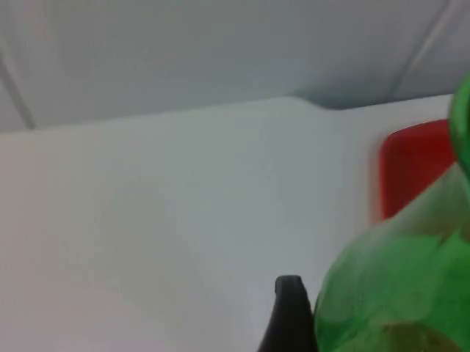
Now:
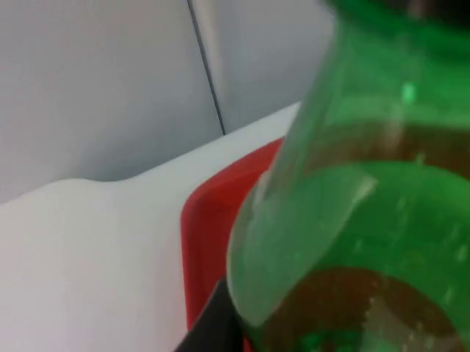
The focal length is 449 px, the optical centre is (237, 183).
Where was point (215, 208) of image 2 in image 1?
[401, 150]
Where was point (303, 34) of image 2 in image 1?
out of view
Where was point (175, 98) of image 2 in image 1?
[383, 68]
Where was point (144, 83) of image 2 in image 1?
[377, 55]
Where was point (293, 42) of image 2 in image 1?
[466, 55]
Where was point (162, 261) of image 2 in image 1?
[359, 171]
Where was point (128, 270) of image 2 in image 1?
[337, 170]
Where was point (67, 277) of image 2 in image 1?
[299, 162]
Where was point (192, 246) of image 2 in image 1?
[387, 168]
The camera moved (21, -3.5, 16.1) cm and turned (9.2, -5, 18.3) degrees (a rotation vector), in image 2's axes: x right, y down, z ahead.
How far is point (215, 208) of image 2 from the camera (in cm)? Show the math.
Same point in image 1: (401, 150)
Lens distortion: small
Corrected for the turn = (401, 150) rotated by (-9.2, 5, -18.3) degrees = (437, 164)
Shift in x = 437 − 215 = 222 px
Pixels from centre = 437 − 237 = 200 px
Depth = (focal length × move right − pixels from centre × move ahead) ÷ shift = (449 × 21 − 200 × 16.1) ÷ 222 = (9429 − 3220) ÷ 222 = 6209 ÷ 222 = 28.0 cm
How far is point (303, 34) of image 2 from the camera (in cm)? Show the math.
Same point in image 1: out of view, so can't triangulate
Depth ≈ 34.2 cm
